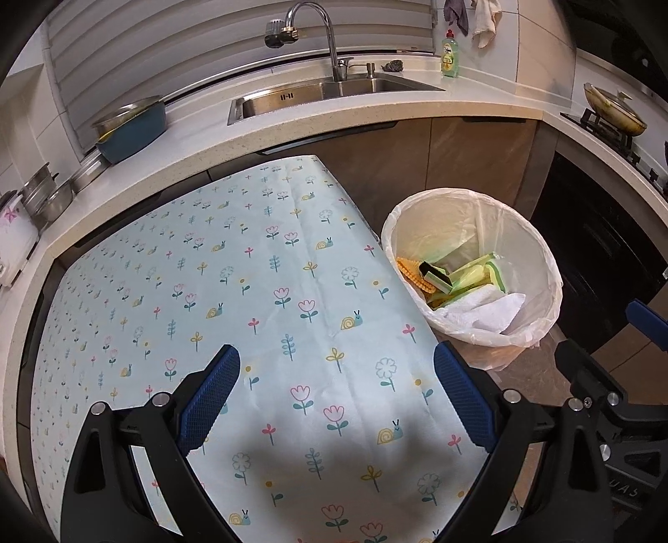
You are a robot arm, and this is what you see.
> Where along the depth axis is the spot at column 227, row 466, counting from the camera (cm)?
Maybe 14.3 cm.
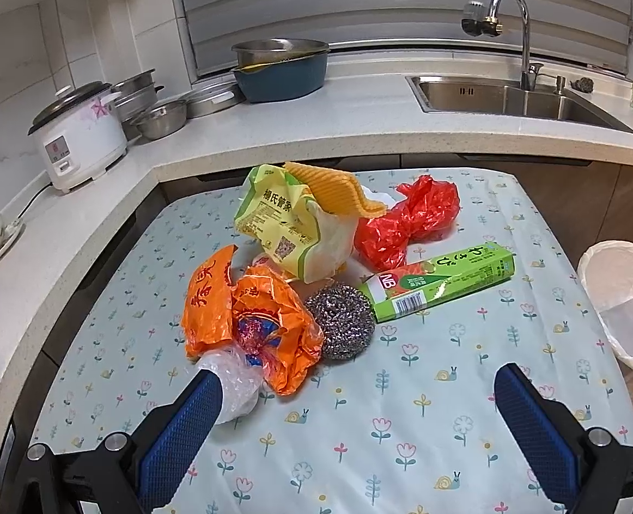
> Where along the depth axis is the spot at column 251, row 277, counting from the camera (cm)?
Maybe 30.5 cm.
